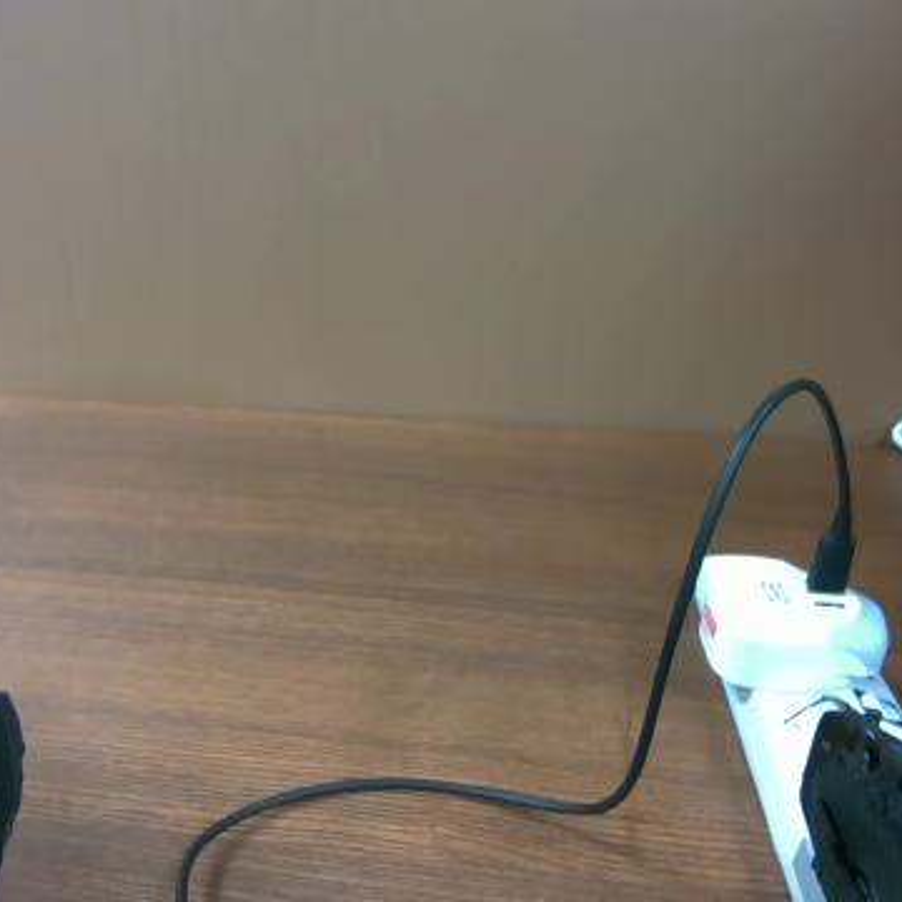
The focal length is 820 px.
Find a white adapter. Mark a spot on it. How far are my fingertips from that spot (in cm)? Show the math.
Where the fingertips would meet: pixel (413, 747), depth ≈ 9.5 cm
White adapter: pixel (793, 640), depth ≈ 32.7 cm
Ahead = object depth - fingertip depth = 32.7 - 9.5 = 23.2 cm
Right of the fingertips ≈ 15.3 cm
Down from the fingertips ≈ 4.3 cm
Total distance = √(ahead² + right² + down²) = √(23.2² + 15.3² + 4.3²) = 28.1 cm
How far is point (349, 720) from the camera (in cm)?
35.1
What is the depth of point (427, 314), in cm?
61.1
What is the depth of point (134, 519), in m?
0.49
